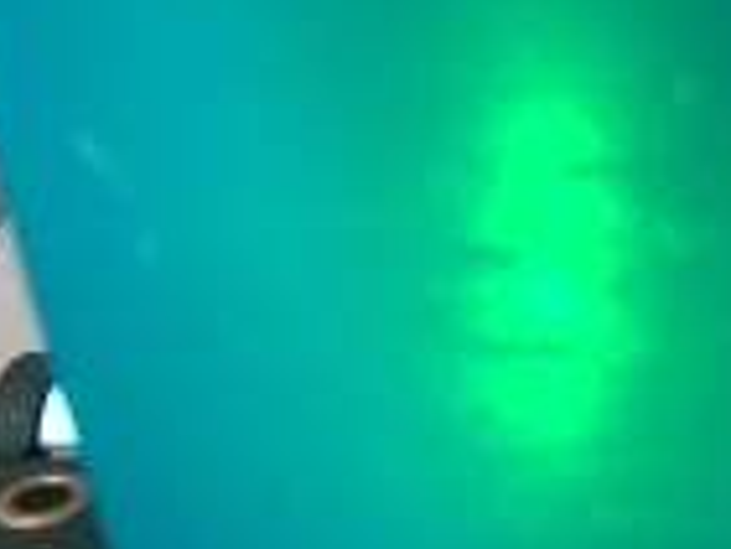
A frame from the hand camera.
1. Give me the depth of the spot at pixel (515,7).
0.040 meters
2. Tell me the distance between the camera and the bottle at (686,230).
0.042 meters
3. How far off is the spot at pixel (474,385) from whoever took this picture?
0.048 meters
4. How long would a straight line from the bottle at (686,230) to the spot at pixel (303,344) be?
0.017 meters
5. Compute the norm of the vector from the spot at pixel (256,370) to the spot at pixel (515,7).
0.020 meters
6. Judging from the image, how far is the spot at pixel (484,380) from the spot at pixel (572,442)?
0.005 meters
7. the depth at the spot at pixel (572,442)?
0.048 meters
